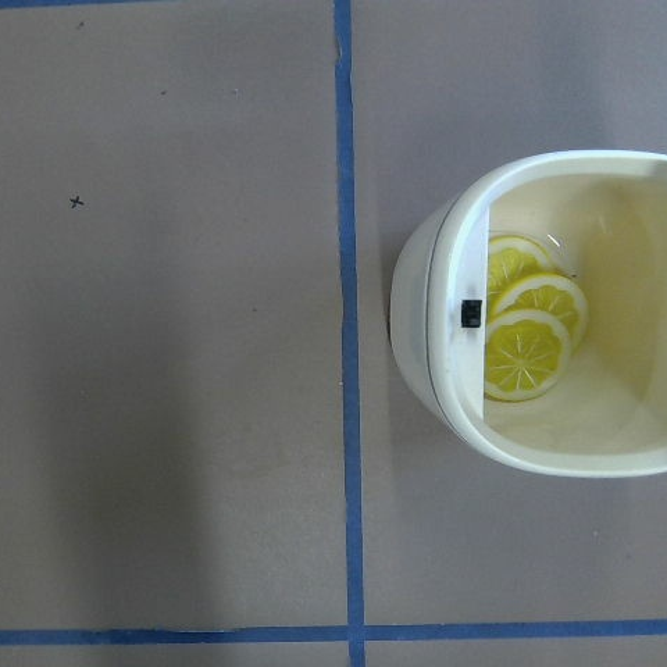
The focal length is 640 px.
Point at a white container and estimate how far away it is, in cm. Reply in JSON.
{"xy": [616, 211], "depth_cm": 33.9}
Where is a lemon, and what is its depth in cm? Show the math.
Location: (527, 341)
Edges: (525, 398), (529, 308)
Apparent span = sqrt((529 - 525)^2 + (398 - 308)^2) = 90 px
Physical span ≈ 5.5 cm
Depth = focal length * physical span / apparent span = 640 * 5.5 / 90 = 39.1 cm
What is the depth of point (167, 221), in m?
0.398
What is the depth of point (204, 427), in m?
0.404
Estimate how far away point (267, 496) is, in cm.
40.5
